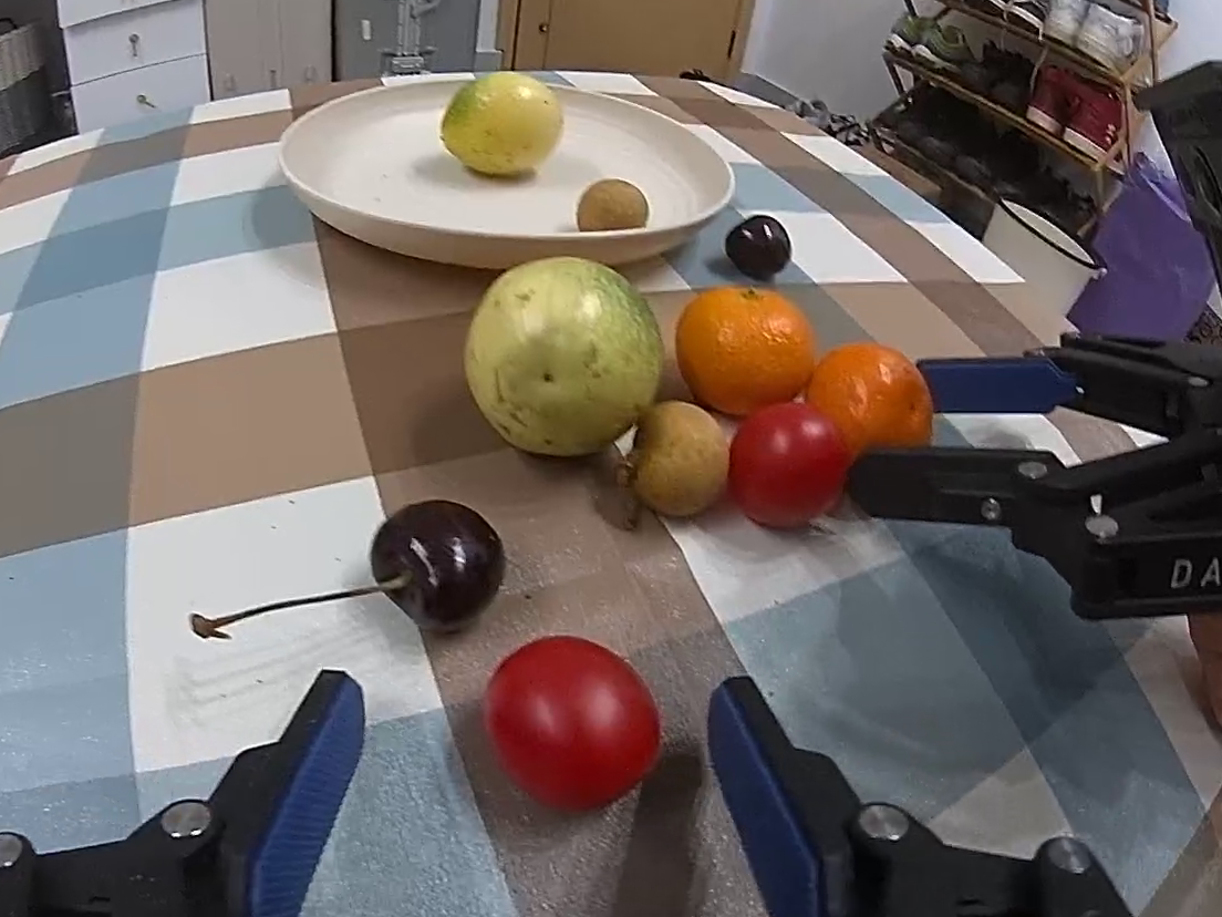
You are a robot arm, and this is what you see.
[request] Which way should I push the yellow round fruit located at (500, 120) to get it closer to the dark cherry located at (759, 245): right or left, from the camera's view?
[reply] right
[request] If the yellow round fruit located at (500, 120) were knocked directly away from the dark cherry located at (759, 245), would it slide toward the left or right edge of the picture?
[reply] left
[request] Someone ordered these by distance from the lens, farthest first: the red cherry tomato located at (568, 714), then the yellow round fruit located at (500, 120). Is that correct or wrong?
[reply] wrong
